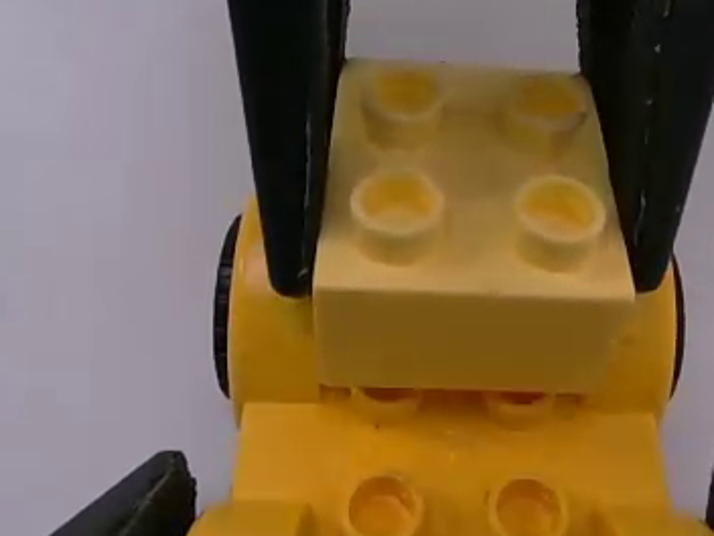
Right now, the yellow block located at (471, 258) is 0.031 m from the gripper tips.
